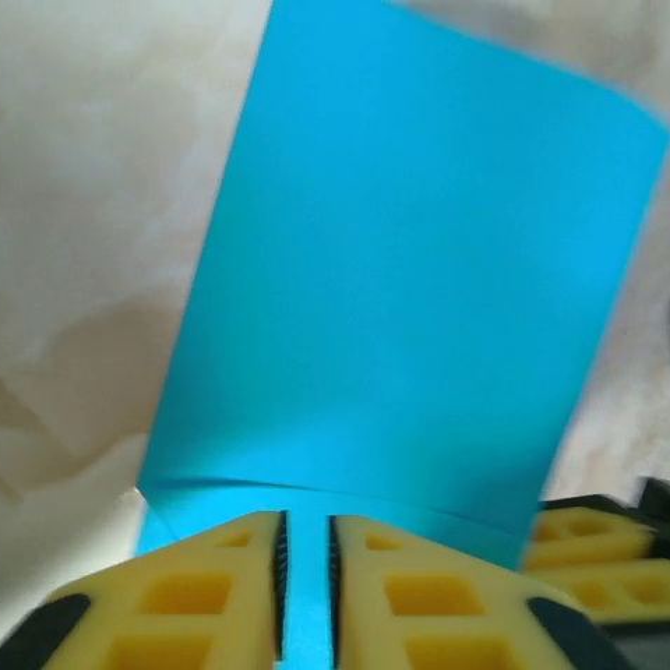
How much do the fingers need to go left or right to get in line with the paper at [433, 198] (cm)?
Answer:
Right: 2.5 centimetres.
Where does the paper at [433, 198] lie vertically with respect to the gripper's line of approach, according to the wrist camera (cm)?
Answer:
Up: 4.8 centimetres.
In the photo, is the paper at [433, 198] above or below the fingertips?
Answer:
Above.
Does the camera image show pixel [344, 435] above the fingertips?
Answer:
Yes.
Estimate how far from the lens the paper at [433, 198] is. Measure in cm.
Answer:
11.3 centimetres.
